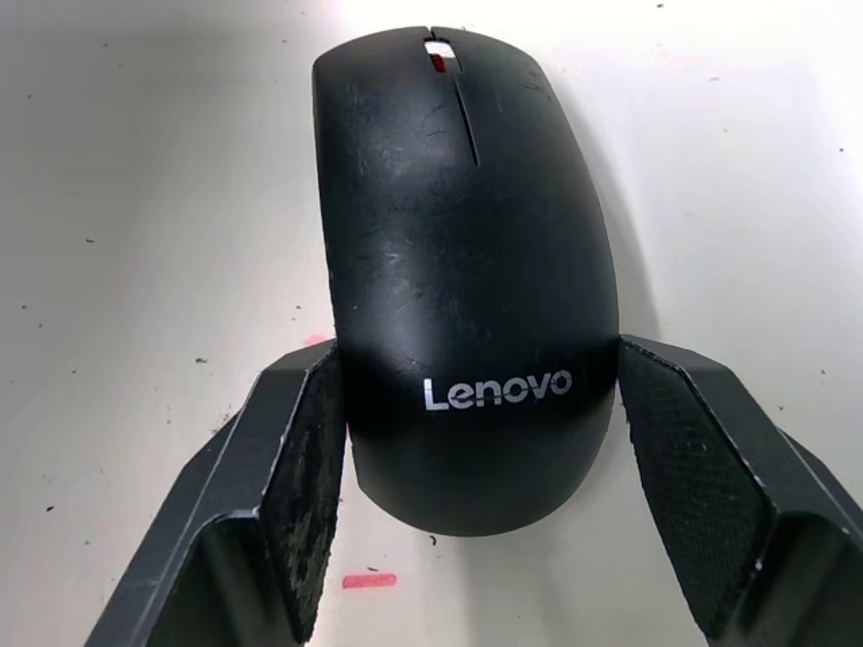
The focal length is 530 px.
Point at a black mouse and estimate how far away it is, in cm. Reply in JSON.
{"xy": [475, 295], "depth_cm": 9.6}
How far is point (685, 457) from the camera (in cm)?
7.4
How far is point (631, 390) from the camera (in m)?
0.098
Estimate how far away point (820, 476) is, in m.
0.061
